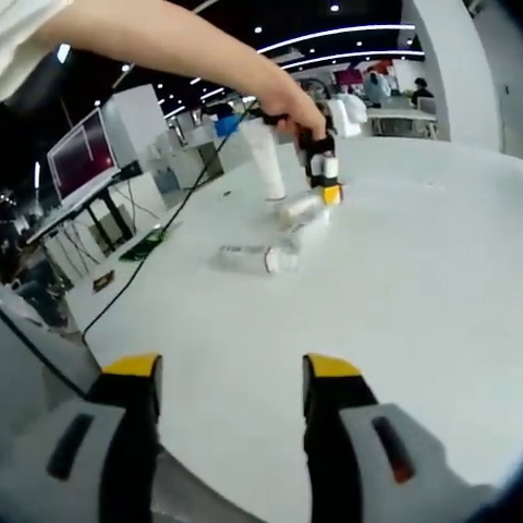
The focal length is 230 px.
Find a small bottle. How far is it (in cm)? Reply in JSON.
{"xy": [243, 258], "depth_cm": 31.2}
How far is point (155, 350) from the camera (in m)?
0.25
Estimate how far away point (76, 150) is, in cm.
62.4
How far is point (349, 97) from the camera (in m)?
0.26
